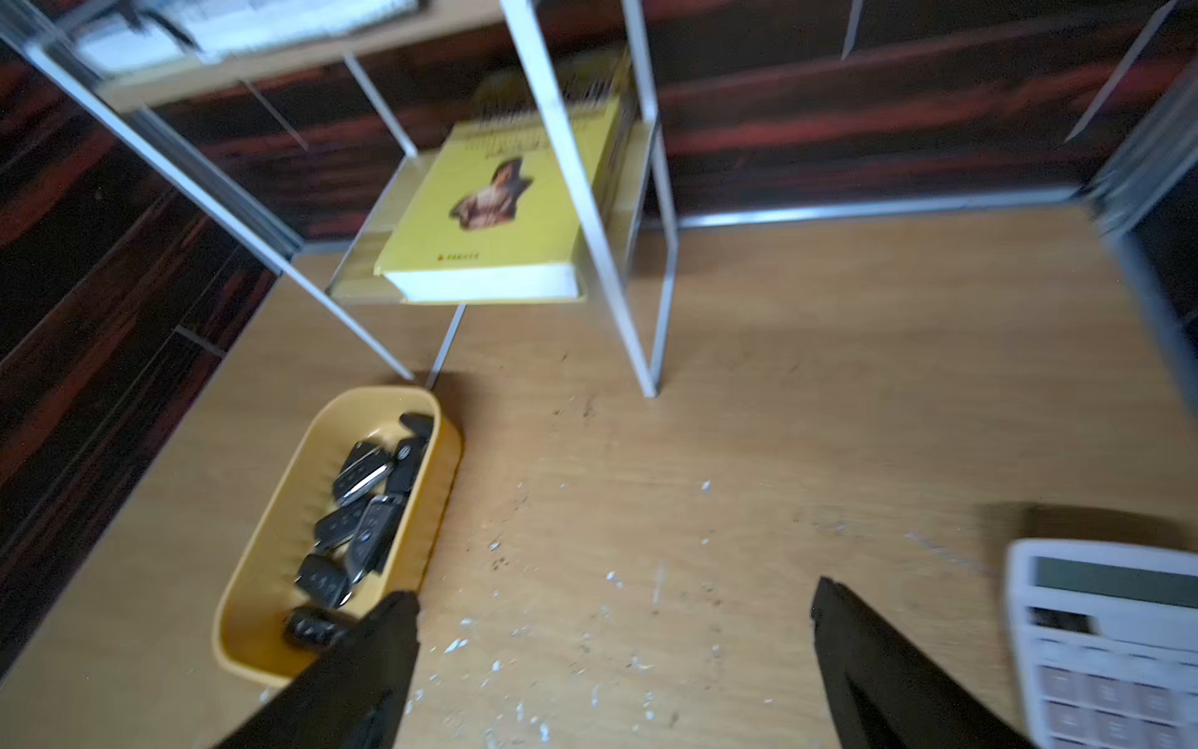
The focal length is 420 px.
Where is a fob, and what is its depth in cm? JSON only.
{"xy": [322, 581], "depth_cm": 41.2}
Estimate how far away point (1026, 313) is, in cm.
39.0
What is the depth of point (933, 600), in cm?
30.4
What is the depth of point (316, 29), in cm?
20.4
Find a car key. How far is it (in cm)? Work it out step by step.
Location: (368, 469)
Opposite edges: (334, 499), (387, 453)
Span in the image = √((387 − 334)² + (499 − 453)²) = 70 px
Real span ≈ 7.3 cm
Distance = focal length × real span / span in the image = 420 × 7.3 / 70 = 43.8 cm
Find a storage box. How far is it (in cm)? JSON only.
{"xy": [256, 653], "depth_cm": 35.8}
